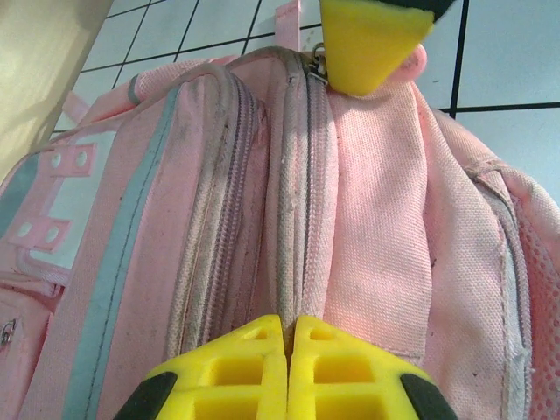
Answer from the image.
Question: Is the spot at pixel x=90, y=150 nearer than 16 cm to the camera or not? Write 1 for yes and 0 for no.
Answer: 0

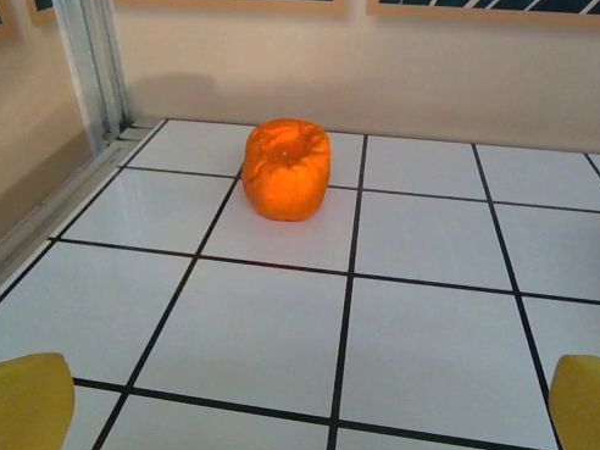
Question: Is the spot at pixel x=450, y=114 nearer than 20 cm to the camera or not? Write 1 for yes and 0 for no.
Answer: 0

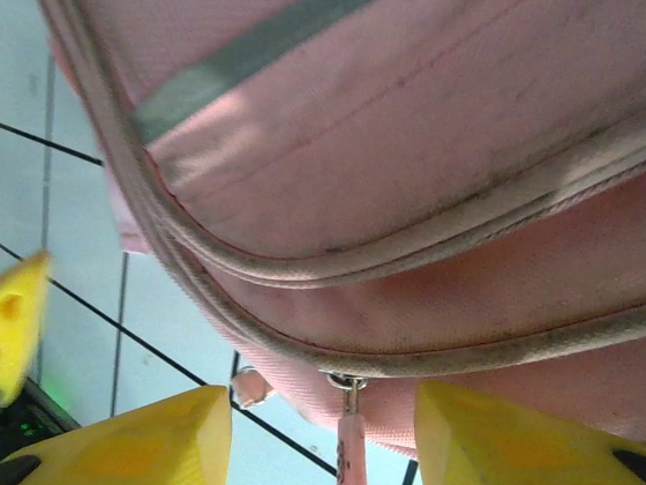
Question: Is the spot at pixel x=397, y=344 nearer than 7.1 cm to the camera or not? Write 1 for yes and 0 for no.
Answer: 0

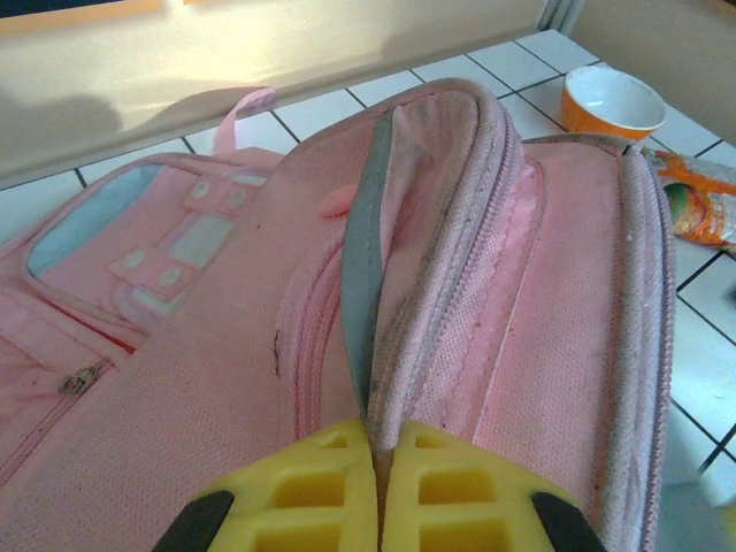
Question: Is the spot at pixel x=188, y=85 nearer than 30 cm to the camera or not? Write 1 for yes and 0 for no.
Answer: 0

